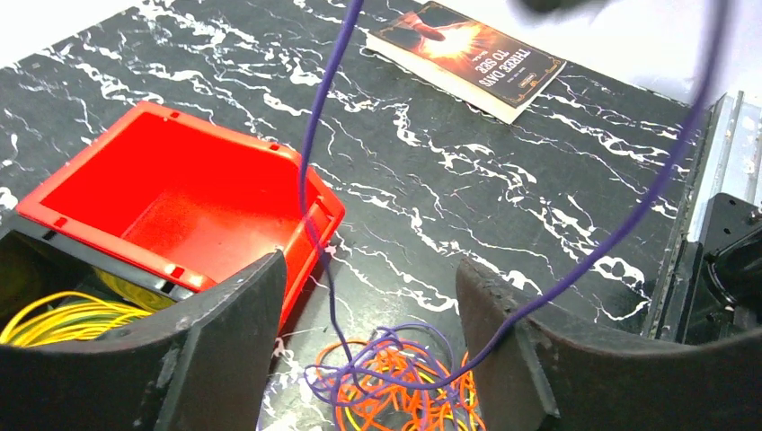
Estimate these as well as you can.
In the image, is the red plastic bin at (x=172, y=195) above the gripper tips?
Yes.

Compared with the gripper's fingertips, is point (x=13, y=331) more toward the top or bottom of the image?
Bottom.

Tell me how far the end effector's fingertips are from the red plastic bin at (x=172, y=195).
Roughly 27.0 centimeters.

